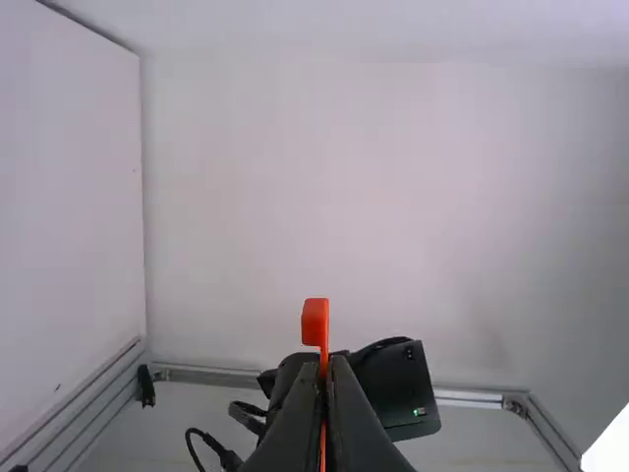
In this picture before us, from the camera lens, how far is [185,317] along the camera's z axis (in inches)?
39.41

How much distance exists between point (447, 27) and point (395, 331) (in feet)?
2.24

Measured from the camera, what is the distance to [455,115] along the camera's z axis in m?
0.87

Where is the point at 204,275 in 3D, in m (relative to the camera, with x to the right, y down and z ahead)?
(-0.302, 0.092, 0.980)

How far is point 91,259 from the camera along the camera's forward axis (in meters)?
0.75

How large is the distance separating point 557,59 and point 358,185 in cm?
49.6

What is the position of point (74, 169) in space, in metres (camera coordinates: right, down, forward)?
(-0.450, -0.127, 0.687)

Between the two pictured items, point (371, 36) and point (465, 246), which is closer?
point (371, 36)

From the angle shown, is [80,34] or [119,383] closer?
[80,34]

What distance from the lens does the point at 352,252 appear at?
3.111ft

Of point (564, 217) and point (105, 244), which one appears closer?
point (105, 244)

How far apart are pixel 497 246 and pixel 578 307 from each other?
0.841ft

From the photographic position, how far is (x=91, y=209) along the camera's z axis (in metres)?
0.74

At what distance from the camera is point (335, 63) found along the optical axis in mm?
867

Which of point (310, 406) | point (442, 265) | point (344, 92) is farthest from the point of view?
point (442, 265)

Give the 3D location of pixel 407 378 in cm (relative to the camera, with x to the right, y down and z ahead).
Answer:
(5.8, 9.5, 26.3)

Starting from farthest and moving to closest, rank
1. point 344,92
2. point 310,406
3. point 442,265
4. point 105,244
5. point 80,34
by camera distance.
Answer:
1. point 442,265
2. point 344,92
3. point 105,244
4. point 80,34
5. point 310,406

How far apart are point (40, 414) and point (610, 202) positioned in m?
1.24

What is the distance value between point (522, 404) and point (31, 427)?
3.331ft

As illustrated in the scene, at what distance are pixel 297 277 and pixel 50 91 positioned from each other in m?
0.62

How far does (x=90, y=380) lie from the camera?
0.77 m

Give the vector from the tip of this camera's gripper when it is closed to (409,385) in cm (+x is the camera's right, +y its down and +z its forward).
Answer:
(5.9, 6.5, 16.7)

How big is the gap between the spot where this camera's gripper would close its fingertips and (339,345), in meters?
0.93

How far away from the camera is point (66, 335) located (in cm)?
69.4

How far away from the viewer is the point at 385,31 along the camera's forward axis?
0.69m

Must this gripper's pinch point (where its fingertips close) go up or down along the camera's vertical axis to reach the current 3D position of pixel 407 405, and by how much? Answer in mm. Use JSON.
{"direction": "down", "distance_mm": 79}

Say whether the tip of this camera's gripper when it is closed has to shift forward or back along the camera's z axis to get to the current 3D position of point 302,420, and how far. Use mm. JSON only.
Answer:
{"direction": "back", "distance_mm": 30}
